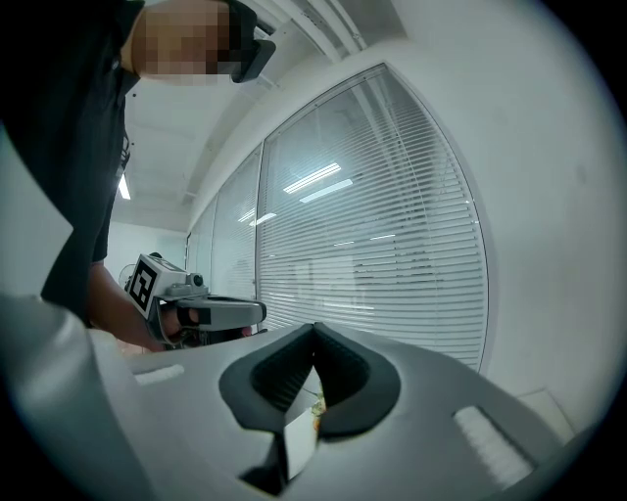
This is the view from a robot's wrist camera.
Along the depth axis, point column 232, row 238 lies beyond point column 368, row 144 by 69 cm.
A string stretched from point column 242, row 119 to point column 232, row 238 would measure 209 cm.
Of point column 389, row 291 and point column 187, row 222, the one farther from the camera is point column 187, row 222.
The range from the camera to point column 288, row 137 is 95 cm.
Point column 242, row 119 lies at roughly 178 cm from the camera.
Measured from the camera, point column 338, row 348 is 8 cm away.
